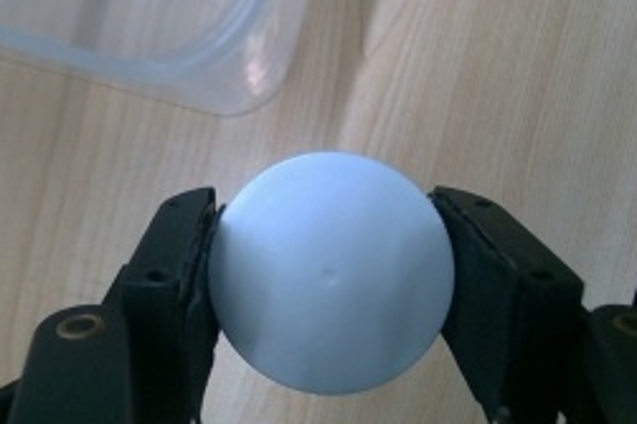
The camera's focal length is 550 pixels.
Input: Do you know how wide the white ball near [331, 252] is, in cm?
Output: 4
